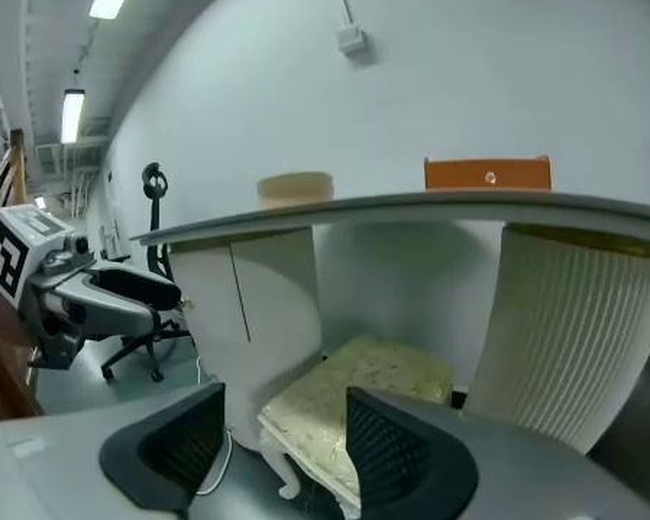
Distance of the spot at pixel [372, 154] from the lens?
71.7 centimetres.
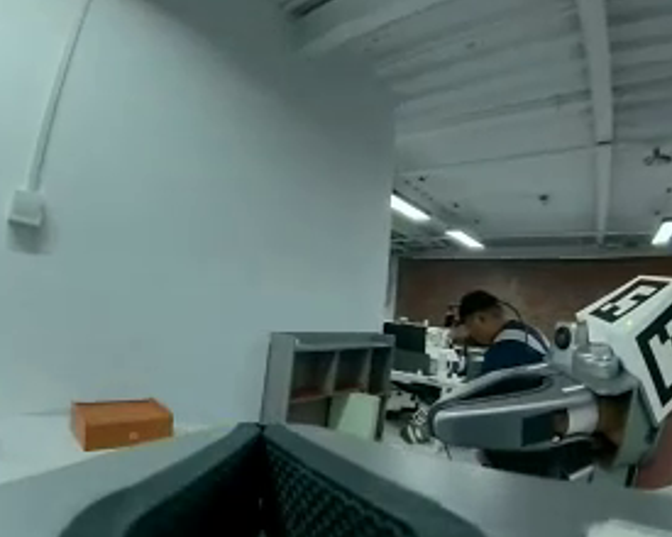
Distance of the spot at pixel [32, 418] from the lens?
77.7 centimetres.
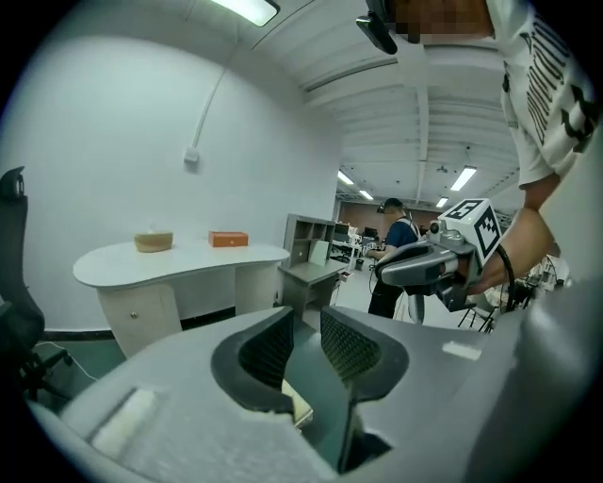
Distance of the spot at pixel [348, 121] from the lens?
179.9 centimetres.
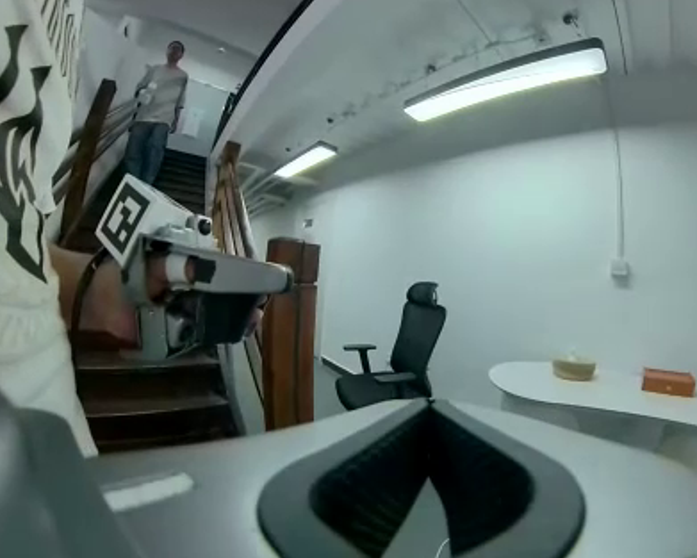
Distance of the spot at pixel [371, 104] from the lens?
209.7 centimetres.
